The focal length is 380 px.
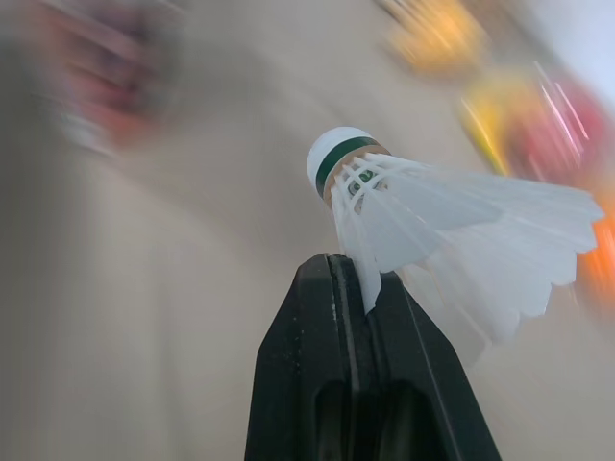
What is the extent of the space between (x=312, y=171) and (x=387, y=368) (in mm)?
74

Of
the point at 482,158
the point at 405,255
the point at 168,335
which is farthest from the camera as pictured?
the point at 482,158

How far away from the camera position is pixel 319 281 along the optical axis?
7.3cm

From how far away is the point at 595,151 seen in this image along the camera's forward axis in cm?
32.3

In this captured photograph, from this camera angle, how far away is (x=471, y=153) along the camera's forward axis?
35.4cm

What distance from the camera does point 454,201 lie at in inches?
3.41

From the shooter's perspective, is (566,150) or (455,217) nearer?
(455,217)

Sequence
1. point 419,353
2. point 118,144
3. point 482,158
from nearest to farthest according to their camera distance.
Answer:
point 419,353, point 118,144, point 482,158

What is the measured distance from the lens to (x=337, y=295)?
71mm

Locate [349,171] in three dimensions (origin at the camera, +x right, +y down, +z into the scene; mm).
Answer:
(11, -16, 103)

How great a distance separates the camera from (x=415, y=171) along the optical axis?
0.096 m

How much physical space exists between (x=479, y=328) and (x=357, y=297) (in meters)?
0.043

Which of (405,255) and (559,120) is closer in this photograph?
(405,255)

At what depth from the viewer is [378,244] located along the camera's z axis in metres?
0.084

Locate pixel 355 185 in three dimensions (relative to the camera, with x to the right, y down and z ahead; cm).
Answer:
(1.2, -1.2, 10.0)

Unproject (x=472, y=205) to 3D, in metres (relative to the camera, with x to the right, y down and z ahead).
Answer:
(0.037, -0.006, 0.085)

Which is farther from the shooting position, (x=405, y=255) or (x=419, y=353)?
(x=405, y=255)

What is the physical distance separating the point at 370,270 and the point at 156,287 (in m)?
0.168

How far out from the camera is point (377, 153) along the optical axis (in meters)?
0.108

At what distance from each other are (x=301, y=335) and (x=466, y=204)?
0.163 feet

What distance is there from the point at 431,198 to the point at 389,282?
26 millimetres

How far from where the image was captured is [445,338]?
6.4 cm

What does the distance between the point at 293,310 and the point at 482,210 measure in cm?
4.9
